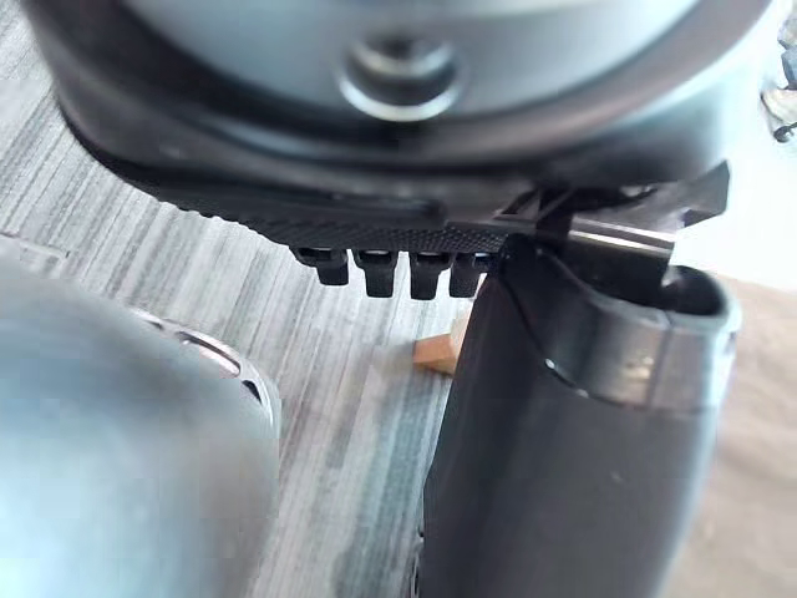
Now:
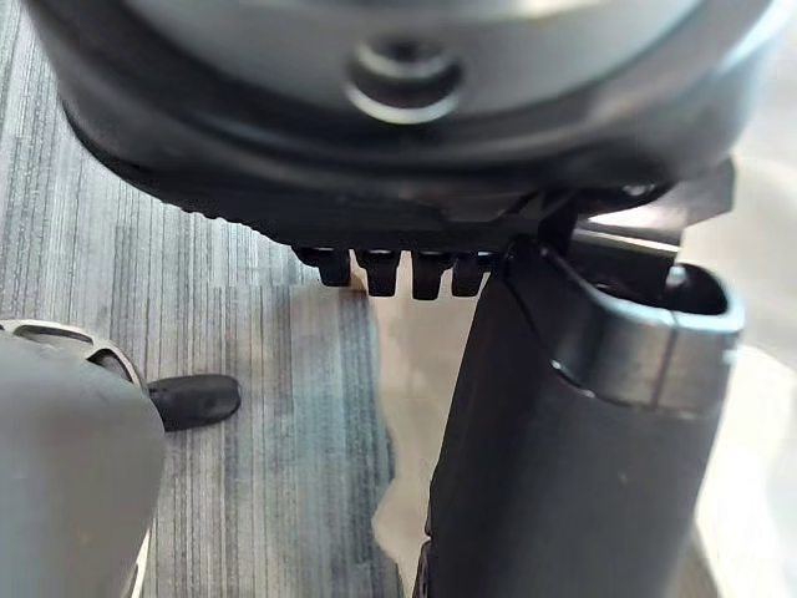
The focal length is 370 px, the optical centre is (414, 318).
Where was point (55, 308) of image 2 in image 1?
[185, 307]
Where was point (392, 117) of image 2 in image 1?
moved
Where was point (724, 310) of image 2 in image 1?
on the gripper
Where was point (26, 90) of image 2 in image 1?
hidden
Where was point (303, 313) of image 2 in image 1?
[380, 378]
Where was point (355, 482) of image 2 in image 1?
[370, 556]
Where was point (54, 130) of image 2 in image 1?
hidden
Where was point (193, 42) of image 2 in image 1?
on the gripper
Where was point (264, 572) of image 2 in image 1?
out of view
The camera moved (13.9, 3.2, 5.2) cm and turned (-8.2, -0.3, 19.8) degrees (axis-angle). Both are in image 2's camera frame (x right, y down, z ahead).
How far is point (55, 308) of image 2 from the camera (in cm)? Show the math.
In image 1: (185, 307)
Lens distortion: small
With the camera's turn undone = (185, 307) rotated by (8.2, 0.3, -19.8) degrees = (189, 333)
Parallax in x = 189 - 55 = 134 px
Pixels from centre = 189 - 414 = -225 px
Depth = (focal length × move right - pixels from centre × move ahead) / parallax = (370 × 13.9 - (-225) × 5.2) / 134 = (5143 - (-1170)) / 134 = 6313 / 134 = 47.1 cm
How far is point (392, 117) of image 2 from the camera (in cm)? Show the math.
In image 1: it moved, so can't triangulate
Depth ≈ 5.2 cm
